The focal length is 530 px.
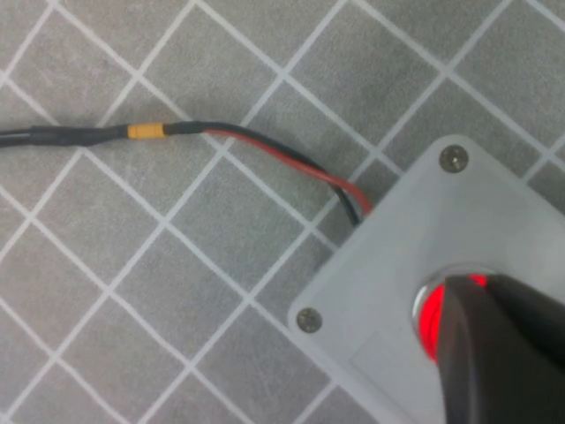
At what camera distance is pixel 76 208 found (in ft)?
0.775

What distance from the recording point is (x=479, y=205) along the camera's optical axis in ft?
0.465

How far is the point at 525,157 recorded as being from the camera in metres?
0.190

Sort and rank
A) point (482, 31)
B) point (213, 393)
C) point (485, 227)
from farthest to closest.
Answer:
point (213, 393), point (482, 31), point (485, 227)

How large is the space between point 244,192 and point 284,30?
65 mm

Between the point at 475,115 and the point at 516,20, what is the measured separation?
0.115ft

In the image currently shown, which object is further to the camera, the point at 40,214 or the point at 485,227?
the point at 40,214

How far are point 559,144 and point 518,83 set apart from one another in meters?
0.026

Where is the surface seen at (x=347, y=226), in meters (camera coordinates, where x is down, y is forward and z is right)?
(0.003, 0.211, 0.029)

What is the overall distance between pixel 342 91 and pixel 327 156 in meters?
0.025

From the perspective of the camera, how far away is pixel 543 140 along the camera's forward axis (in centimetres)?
18.9

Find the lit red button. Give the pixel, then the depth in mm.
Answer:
(432,314), 140 mm

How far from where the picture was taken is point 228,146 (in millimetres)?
218

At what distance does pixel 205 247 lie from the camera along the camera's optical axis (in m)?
0.226

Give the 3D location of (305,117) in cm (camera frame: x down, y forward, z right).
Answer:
(-3.9, 20.4, 1.1)

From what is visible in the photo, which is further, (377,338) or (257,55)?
(257,55)

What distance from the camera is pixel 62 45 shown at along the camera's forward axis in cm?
22.2

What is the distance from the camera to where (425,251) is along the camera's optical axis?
14.5 cm
